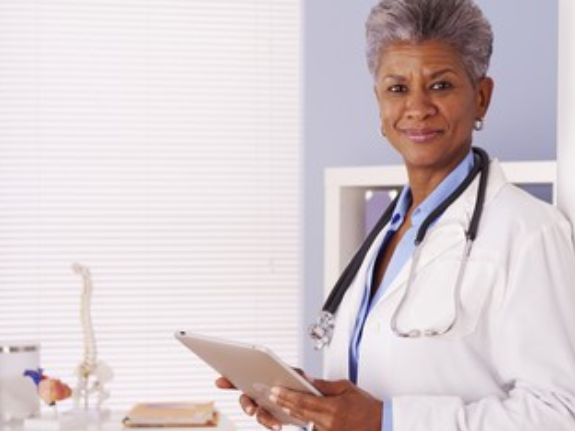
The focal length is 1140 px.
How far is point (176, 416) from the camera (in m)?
3.691
